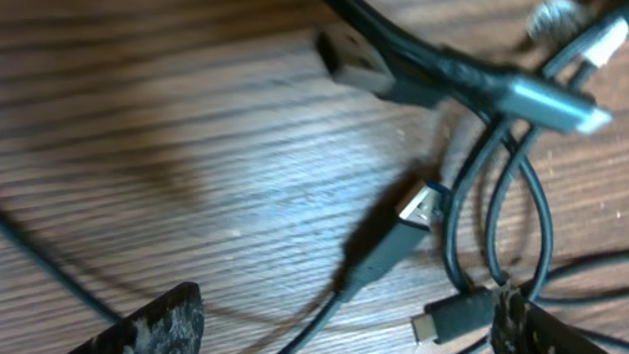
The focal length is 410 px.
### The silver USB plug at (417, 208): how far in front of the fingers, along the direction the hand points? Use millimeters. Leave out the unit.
28

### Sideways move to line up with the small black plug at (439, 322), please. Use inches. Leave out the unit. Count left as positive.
-1.2

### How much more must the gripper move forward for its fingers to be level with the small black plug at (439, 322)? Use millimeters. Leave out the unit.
29

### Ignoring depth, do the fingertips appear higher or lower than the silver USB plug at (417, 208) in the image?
lower

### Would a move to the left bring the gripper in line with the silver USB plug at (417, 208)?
no

